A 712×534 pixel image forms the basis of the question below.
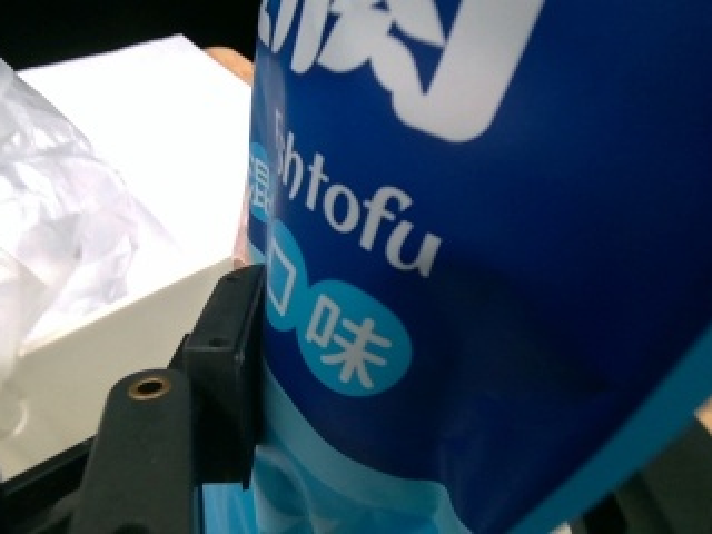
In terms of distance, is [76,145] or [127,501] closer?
[127,501]

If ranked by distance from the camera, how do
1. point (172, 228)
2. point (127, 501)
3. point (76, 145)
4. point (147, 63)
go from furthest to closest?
point (147, 63) → point (172, 228) → point (76, 145) → point (127, 501)

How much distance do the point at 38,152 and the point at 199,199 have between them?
0.401ft

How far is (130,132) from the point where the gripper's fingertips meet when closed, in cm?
39.1

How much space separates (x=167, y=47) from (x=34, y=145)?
0.319 m

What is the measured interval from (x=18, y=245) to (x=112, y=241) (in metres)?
0.085

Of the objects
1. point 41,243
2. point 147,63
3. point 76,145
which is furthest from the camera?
point 147,63

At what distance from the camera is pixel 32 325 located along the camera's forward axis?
177mm

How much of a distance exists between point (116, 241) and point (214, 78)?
1.031ft

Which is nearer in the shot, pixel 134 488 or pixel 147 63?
pixel 134 488

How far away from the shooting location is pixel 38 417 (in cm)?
19.9

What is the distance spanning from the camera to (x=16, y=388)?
0.596 feet

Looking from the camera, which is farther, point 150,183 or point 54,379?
point 150,183

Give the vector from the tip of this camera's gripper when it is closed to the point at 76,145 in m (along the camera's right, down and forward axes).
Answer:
(-0.165, -0.078, 0.160)

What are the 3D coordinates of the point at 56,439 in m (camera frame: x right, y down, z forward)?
(-0.139, 0.080, 0.213)

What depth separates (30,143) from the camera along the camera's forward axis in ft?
0.914

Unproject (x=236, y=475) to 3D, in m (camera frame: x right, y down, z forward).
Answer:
(-0.020, 0.034, 0.078)

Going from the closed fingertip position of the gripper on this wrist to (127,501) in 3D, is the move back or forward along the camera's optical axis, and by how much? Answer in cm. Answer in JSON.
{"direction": "back", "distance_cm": 6.2}

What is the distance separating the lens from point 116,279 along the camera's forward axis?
0.865 ft

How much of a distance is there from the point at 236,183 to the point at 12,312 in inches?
9.76

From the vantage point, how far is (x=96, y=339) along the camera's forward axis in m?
0.204

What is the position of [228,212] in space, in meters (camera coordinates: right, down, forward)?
(-0.101, -0.043, 0.373)

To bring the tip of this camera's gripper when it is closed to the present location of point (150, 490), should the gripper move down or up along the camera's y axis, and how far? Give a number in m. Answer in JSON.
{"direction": "down", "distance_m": 0.019}

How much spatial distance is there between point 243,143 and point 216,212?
99mm

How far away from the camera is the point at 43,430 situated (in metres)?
0.202

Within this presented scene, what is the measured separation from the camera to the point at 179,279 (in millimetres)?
220

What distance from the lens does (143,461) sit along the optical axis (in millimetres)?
56
